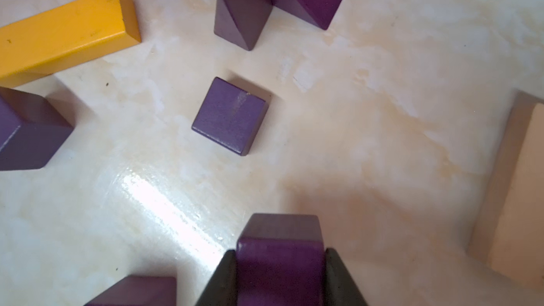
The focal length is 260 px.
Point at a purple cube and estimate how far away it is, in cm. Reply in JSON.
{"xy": [279, 244], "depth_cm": 8.2}
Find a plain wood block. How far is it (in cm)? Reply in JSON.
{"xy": [522, 215], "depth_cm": 11.7}
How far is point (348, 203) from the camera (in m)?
0.137
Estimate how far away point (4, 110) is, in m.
0.130
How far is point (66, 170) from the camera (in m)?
0.154
